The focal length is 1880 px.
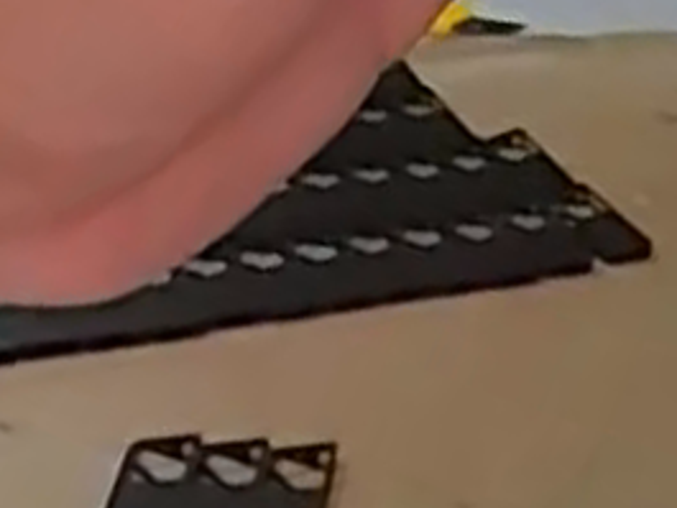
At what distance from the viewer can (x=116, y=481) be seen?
54.7 centimetres

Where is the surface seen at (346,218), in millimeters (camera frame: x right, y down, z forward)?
(3, -13, 693)

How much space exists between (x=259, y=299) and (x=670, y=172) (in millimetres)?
192

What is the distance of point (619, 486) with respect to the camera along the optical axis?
548 millimetres

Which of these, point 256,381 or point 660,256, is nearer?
point 256,381

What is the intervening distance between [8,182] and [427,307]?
1.362ft

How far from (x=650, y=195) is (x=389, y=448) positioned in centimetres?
21.3

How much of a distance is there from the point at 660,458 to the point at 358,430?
0.302 ft

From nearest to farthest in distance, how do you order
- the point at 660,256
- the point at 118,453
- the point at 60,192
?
the point at 60,192, the point at 118,453, the point at 660,256

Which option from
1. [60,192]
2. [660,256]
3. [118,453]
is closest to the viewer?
[60,192]

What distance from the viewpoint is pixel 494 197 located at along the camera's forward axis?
2.337ft

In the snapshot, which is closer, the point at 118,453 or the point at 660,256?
the point at 118,453

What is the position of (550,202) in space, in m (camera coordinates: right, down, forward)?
(0.080, -0.019, 0.708)

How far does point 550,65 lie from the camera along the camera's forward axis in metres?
0.839

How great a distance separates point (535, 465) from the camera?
559mm

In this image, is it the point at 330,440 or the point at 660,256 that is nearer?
the point at 330,440

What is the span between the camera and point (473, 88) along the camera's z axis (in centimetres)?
80.7

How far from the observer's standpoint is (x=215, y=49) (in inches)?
8.58

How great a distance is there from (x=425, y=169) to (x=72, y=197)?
19.74 inches

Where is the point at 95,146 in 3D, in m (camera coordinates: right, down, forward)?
(-0.028, -0.012, 0.228)

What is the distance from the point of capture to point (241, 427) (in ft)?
1.871

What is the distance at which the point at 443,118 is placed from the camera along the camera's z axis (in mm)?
771

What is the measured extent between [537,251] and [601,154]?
96 mm
